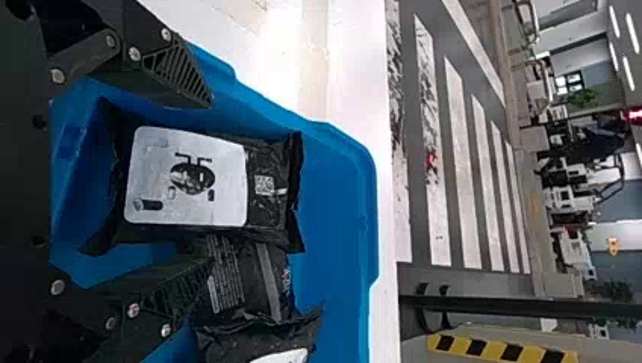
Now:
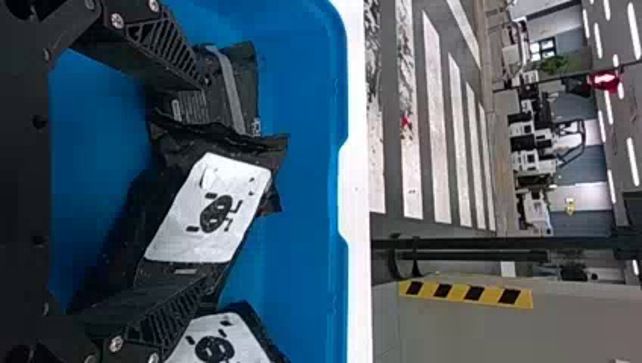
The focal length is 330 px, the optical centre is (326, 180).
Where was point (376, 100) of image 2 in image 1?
[400, 148]
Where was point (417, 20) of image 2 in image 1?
[439, 66]
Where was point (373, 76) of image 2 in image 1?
[397, 124]
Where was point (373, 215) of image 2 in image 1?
[400, 265]
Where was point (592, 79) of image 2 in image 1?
[626, 114]
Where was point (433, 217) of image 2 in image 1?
[462, 263]
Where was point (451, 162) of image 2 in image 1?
[480, 204]
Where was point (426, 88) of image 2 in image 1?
[450, 131]
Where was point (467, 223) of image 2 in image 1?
[499, 267]
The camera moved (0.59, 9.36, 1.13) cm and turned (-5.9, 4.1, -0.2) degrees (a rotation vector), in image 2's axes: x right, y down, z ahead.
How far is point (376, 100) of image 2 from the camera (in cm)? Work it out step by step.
Match in image 1: (400, 148)
Lens distortion: small
Without the rotation = (400, 148) rotated by (5.9, -4.1, 0.2) degrees = (377, 114)
Shift in y = 114 - 100 = 14 px
Pixels from centre = 114 - 180 = -66 px
Depth = (focal length × move down - pixels from centre × move ahead) / shift = (330 × 9.36 - (-66) × 1.13) / 14 = (3088.8 - (-74.58)) / 14 = 3163.38 / 14 = 226.0 cm
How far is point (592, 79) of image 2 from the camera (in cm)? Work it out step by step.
Match in image 1: (626, 114)
Lens distortion: small
Without the rotation = (626, 114) rotated by (5.9, -4.1, 0.2) degrees = (592, 84)
Shift in y = 84 - 79 = 5 px, too small to triangulate
Estimated depth ≈ 535.8 cm
